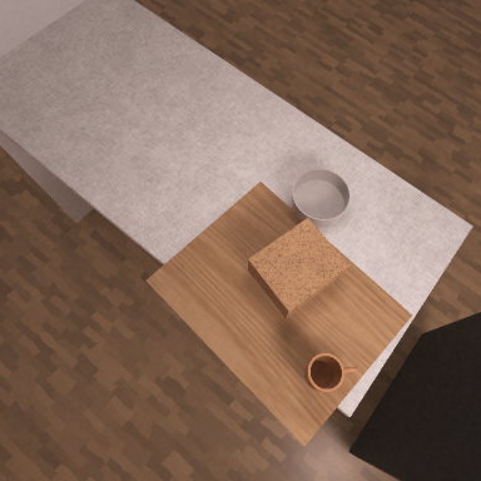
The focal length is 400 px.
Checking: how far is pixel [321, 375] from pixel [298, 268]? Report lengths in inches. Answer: 8.9
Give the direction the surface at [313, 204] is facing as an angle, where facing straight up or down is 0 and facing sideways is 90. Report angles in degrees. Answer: 0
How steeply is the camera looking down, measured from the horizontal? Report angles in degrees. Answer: 68
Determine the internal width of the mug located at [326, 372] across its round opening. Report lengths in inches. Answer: 2.4
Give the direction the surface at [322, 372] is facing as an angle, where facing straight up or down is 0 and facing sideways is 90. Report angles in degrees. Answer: 0
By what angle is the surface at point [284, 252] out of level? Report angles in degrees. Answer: 0
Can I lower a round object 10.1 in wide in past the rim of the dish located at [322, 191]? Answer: no
